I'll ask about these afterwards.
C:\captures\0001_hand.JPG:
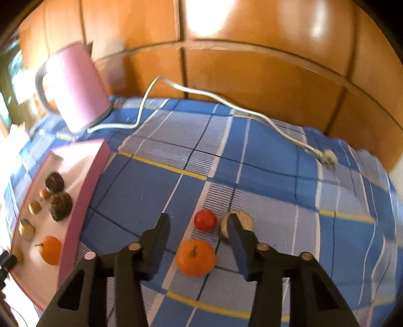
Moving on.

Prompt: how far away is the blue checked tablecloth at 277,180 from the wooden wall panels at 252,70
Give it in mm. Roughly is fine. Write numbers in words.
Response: Two hundred thirty-seven millimetres.

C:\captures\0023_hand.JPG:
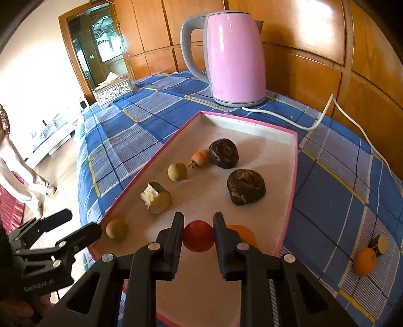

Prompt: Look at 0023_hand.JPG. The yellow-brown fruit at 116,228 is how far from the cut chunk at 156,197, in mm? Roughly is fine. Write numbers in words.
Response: Sixty-two millimetres.

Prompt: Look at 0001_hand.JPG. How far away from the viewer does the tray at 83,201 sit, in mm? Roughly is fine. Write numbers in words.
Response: One hundred sixty-four millimetres.

